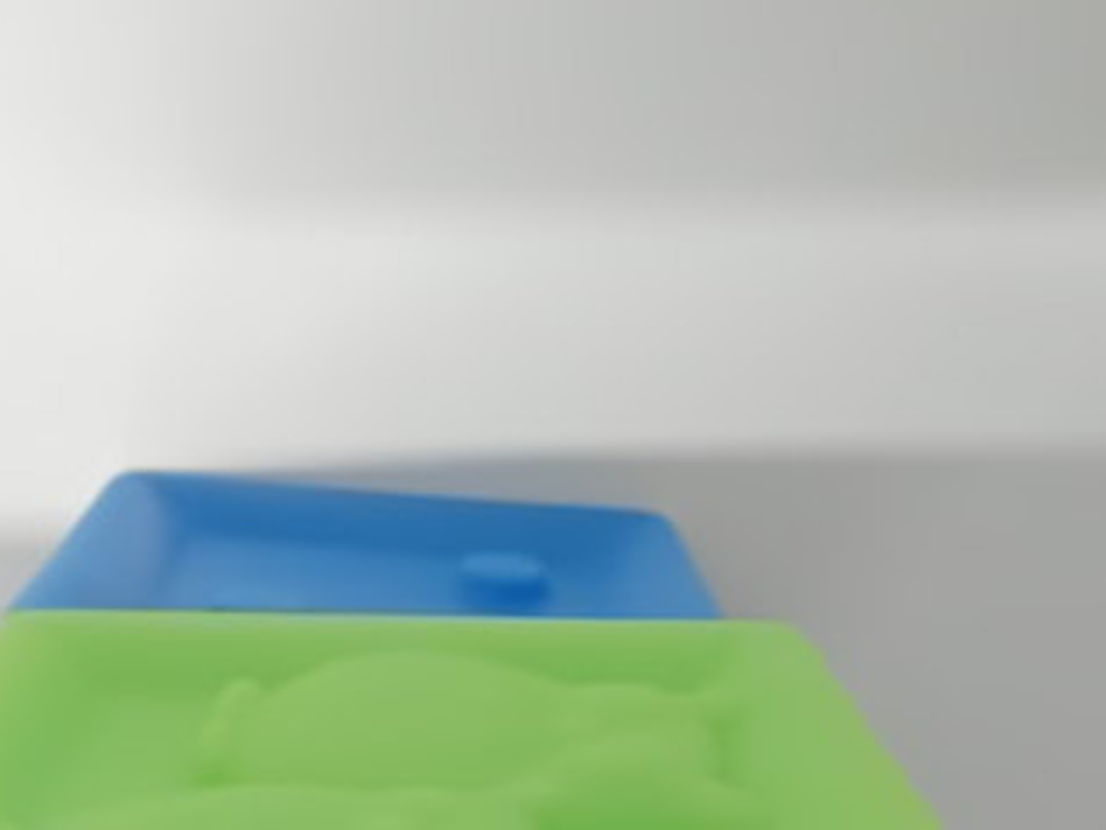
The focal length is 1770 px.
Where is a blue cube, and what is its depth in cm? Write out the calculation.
Pixel: (166, 544)
Edge pixels: (66, 540), (685, 552)
Span in the image = sqrt((685 - 66)^2 + (552 - 540)^2) = 619 px
Real span: about 5.6 cm
Depth = focal length * real span / span in the image = 1770 * 5.6 / 619 = 16.0 cm
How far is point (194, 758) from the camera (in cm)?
9.2
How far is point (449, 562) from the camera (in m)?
0.16
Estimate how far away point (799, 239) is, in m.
0.16
